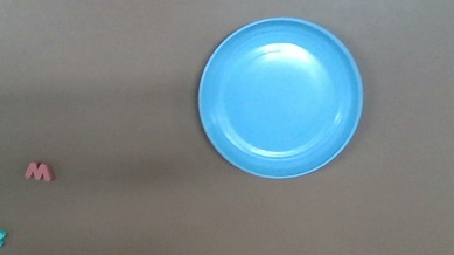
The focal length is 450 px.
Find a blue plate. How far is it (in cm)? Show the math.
Position in the image: (280, 98)
Opposite edges: (197, 98), (363, 98)
Span in the image = 363 - 197 = 166 px
Real span: about 20.0 cm
Depth = focal length * real span / span in the image = 450 * 20.0 / 166 = 54.2 cm
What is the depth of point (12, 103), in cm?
60.4
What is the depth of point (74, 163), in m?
0.61
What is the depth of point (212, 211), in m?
0.61
